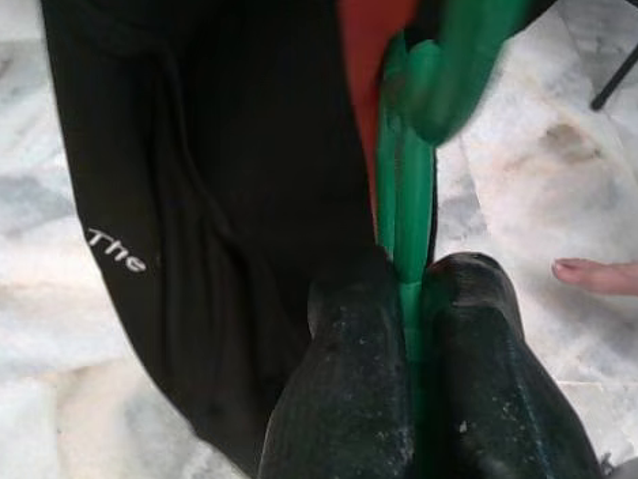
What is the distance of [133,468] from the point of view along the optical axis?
0.745 m

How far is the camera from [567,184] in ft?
3.198

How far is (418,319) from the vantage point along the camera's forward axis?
80mm

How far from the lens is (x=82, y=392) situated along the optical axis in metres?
0.787

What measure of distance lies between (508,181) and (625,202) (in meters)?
0.221

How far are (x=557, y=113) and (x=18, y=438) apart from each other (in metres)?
1.054

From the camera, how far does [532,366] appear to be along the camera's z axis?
6.3 centimetres

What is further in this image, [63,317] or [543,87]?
[543,87]

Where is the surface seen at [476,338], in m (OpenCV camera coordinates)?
(0.019, 0.012, 0.065)

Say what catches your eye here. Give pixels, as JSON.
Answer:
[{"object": "green hanger", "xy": [406, 229]}, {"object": "black garment", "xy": [200, 176]}]

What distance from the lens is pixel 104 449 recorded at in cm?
75.5

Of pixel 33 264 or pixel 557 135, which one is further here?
pixel 557 135

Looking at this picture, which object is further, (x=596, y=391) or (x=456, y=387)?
(x=596, y=391)

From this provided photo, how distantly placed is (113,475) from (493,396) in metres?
0.802

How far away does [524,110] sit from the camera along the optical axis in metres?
1.047

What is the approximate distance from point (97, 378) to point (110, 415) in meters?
0.058

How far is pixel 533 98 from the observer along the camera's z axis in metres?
1.062

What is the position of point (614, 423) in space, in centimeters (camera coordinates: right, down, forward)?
(44.9, 28.1, 78.6)
